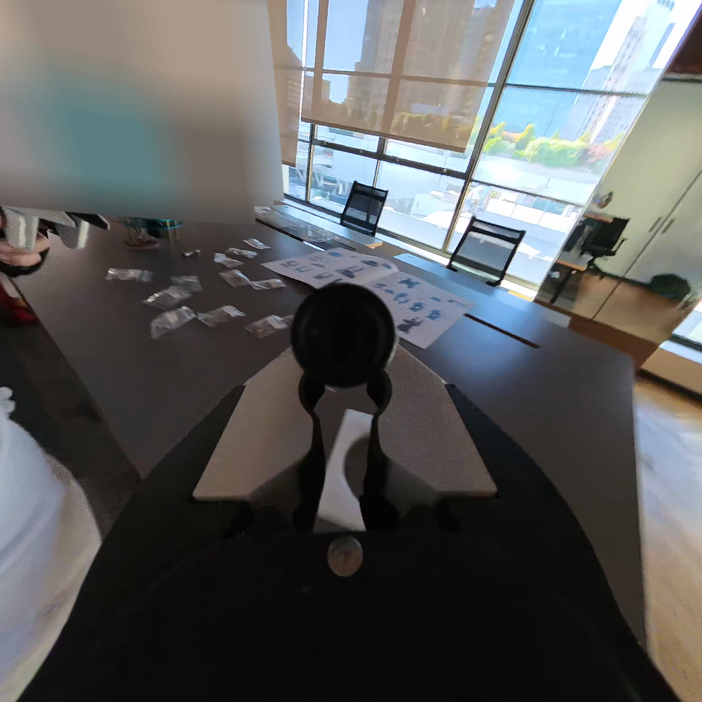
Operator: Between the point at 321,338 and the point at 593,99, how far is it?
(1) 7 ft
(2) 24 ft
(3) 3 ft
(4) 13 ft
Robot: 4
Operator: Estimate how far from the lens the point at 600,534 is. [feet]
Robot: 1 ft
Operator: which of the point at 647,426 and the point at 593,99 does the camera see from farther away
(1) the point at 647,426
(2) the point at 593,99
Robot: 2
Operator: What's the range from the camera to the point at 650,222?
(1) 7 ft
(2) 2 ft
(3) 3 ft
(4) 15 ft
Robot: 1
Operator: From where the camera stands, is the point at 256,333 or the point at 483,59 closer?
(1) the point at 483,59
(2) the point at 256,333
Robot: 2
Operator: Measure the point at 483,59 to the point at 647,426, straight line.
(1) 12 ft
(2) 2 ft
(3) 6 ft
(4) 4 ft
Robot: 1
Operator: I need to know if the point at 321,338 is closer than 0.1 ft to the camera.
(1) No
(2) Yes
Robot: 1
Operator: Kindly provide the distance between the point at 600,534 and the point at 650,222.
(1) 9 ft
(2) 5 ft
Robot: 1
